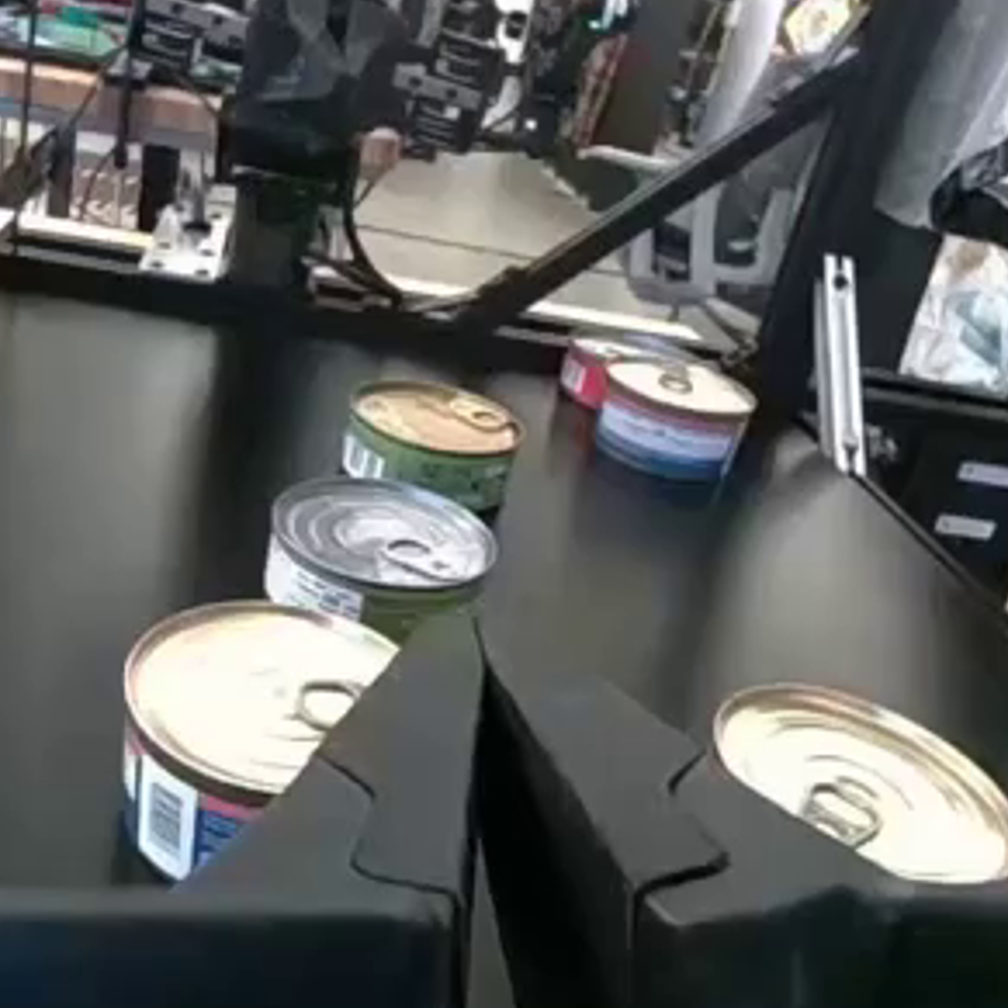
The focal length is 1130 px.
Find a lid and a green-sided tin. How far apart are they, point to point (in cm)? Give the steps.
Lid: pixel (386, 535), depth ≈ 41.0 cm
Green-sided tin: pixel (431, 441), depth ≈ 52.7 cm
Difference in the image plane ≈ 4.3 cm
Depth difference = 52.7 - 41.0 = 11.7 cm
Total distance = sqrt(difference in the image plane^2 + depth difference^2) = sqrt(4.3^2 + 11.7^2) = 12.5 cm
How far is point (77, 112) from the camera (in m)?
1.66
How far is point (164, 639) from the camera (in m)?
0.30
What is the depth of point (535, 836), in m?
0.08
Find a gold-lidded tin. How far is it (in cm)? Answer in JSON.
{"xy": [833, 756], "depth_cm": 32.4}
